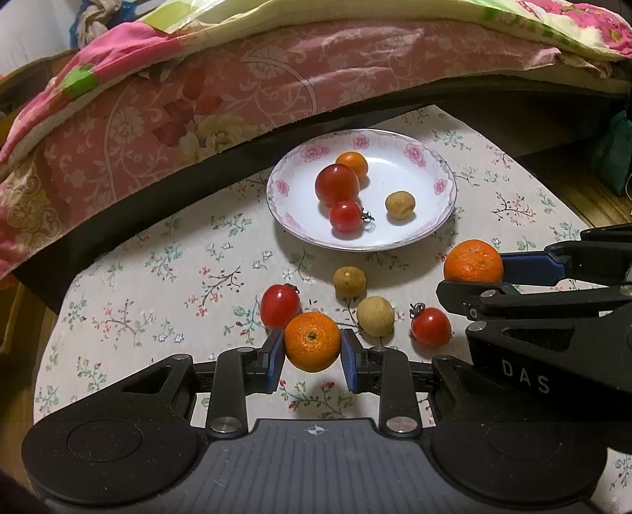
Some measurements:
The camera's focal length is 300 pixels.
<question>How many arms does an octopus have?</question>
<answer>Eight arms</answer>
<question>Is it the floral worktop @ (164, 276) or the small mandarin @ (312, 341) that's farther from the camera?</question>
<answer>Comparing how far the floral worktop @ (164, 276) and the small mandarin @ (312, 341) are from the camera, the farther is the floral worktop.</answer>
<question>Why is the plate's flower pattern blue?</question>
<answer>The flowers on the plate are pink, not blue.</answer>
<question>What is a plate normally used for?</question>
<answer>A plate is normally used for serving and holding food.</answer>
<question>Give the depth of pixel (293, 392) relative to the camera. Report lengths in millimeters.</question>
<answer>Seen from the camera, pixel (293, 392) lies at a depth of 196 millimetres.</answer>
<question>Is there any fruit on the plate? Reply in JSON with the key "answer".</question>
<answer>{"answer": "yes"}</answer>
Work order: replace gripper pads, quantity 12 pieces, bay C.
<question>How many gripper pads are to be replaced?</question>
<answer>12 pieces</answer>
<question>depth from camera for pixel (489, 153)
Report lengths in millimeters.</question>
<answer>As far as I can tell, pixel (489, 153) is 324 millimetres from the camera.</answer>
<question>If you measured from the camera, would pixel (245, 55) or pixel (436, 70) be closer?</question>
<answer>Pixel (245, 55) and pixel (436, 70) differ in depth, and the closer of them is pixel (245, 55).</answer>
